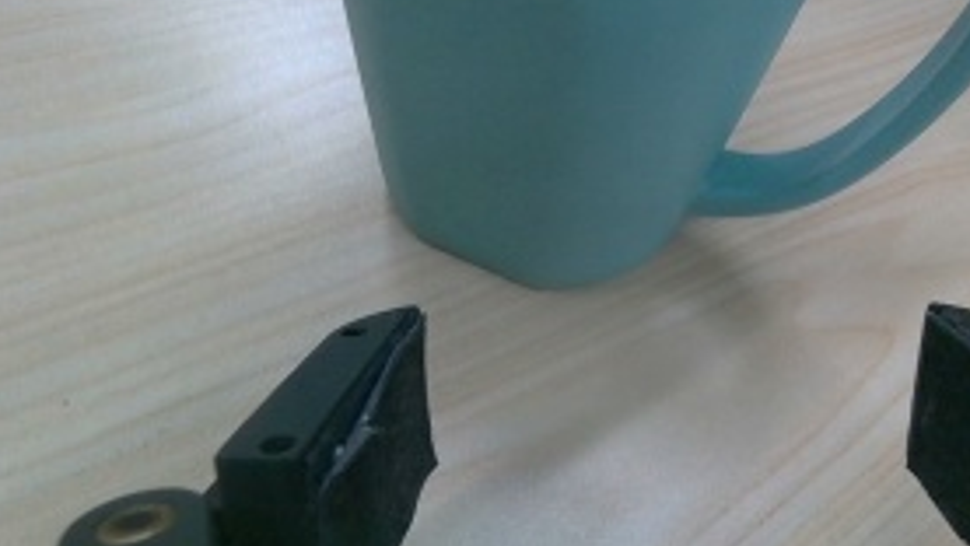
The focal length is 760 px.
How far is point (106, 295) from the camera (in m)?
0.144
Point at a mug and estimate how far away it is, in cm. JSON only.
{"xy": [590, 64], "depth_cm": 11.1}
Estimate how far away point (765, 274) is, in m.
0.179
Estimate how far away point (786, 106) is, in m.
0.217
